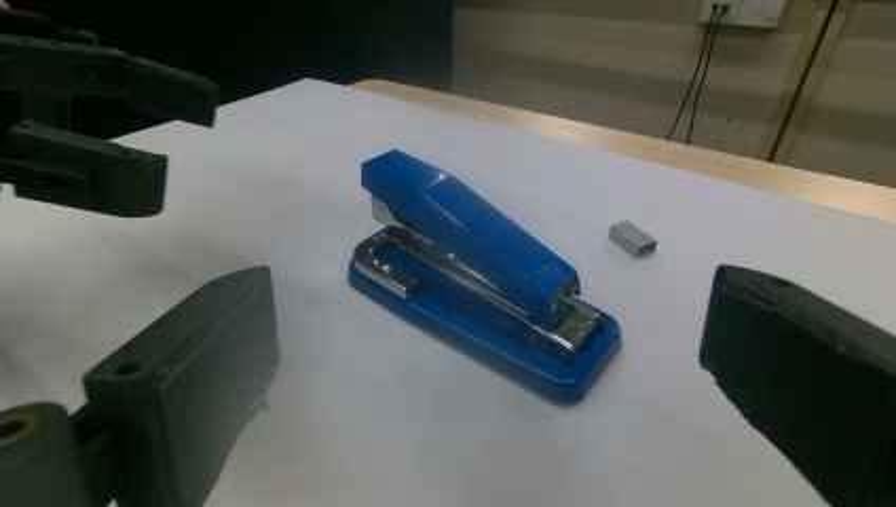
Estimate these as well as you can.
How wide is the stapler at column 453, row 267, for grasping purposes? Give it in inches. about 2.3 in
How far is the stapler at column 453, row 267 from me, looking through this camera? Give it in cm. about 20.6 cm
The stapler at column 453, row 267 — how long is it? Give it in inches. about 5.0 in
